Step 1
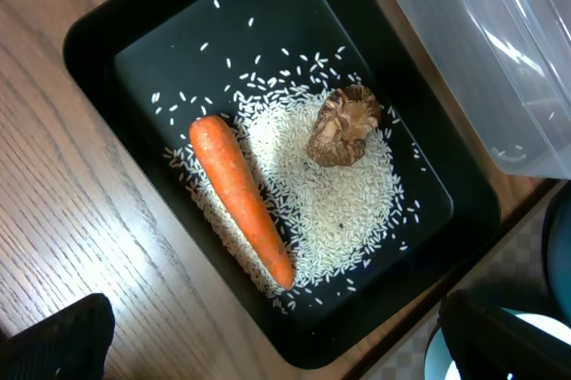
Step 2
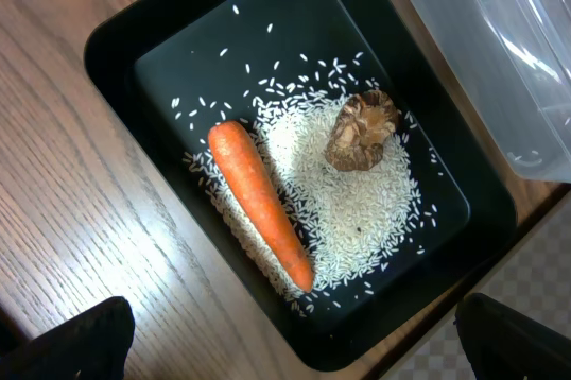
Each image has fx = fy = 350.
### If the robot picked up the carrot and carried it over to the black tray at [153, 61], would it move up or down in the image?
Up

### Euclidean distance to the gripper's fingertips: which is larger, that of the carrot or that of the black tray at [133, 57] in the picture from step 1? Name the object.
The black tray

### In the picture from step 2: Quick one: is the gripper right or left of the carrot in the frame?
Right

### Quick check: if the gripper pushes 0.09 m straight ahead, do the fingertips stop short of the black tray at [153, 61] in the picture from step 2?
Yes

